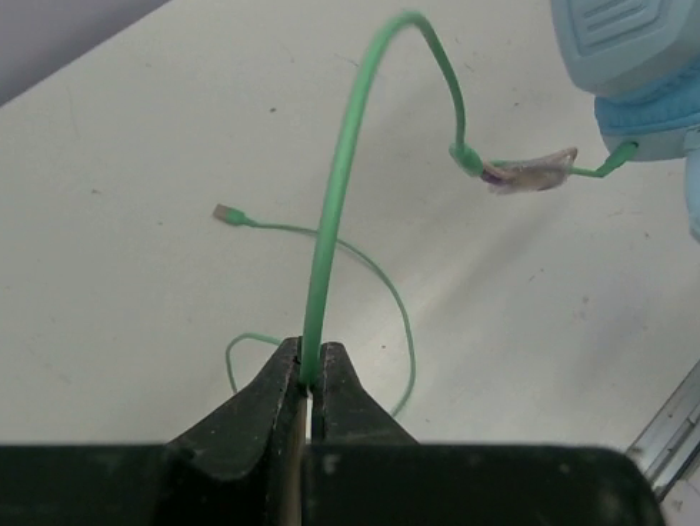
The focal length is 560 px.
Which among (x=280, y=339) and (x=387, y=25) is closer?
(x=280, y=339)

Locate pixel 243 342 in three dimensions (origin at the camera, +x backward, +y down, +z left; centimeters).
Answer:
(-50.5, 7.2, 9.7)

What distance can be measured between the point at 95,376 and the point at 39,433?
0.212 feet

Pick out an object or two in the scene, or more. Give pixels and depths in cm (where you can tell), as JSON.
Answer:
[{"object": "cable", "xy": [339, 186]}, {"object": "plug", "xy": [227, 212], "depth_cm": 56.3}, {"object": "earcup", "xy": [653, 22], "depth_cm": 24.3}]

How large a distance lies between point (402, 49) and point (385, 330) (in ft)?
1.139

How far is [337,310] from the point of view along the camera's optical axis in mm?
520

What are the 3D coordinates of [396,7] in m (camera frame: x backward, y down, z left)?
(-0.696, -0.309, -0.056)

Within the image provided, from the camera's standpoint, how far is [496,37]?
676mm

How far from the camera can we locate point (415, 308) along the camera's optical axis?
0.523 m

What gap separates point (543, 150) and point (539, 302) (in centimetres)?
17.6

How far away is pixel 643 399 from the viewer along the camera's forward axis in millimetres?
487

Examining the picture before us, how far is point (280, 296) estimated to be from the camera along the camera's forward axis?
1.724 feet

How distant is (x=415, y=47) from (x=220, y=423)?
64.8 cm

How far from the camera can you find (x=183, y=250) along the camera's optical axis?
21.46 inches

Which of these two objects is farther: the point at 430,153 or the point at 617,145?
the point at 430,153

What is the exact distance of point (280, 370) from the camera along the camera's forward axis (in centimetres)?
11.7

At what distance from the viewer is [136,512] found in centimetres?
3.6

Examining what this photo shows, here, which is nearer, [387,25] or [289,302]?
[289,302]
